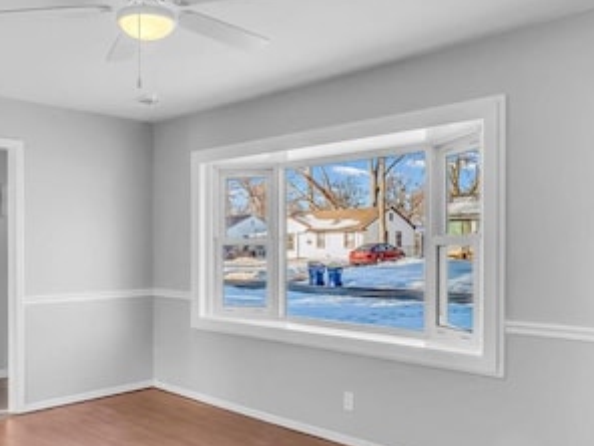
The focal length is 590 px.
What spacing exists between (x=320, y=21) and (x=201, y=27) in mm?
800

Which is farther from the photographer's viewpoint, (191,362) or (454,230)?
(191,362)

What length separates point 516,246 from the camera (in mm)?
3361

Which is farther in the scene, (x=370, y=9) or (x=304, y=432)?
(x=304, y=432)

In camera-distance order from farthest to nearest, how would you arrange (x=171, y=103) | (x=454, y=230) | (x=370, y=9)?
1. (x=171, y=103)
2. (x=454, y=230)
3. (x=370, y=9)

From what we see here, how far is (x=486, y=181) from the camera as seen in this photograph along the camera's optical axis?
3.48m

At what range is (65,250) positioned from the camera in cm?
493

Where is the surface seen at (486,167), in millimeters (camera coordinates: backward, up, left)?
(-3485, 310, -1064)

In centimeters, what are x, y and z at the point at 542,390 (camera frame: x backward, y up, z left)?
(-322, -89, -128)

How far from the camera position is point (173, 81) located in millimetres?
4215

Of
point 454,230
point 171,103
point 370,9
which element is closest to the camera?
point 370,9

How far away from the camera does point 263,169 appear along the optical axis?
16.5 feet

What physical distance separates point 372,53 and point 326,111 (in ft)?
2.23

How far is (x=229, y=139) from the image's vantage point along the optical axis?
196 inches

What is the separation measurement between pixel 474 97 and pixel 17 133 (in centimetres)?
347

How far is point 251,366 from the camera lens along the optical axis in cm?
470

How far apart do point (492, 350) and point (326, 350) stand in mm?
1212

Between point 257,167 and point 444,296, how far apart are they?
6.43ft

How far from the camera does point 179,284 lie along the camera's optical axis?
210 inches

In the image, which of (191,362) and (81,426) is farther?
(191,362)

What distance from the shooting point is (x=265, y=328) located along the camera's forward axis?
4.61 meters

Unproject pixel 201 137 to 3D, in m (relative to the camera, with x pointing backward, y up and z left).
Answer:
(-5.20, 0.75, 0.86)

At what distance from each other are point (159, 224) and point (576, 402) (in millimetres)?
3790
